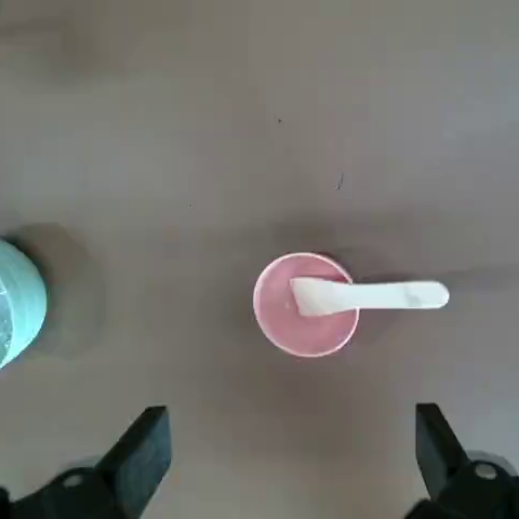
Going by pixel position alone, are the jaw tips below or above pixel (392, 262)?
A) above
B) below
B
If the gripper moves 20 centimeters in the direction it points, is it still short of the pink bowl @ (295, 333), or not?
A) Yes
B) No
A
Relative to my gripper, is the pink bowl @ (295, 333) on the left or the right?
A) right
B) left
B
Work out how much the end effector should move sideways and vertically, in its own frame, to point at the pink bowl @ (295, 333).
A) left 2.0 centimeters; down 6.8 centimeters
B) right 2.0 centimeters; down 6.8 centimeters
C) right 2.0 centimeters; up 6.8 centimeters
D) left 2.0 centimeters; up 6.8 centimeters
A
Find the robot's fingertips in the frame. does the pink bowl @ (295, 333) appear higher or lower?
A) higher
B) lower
A
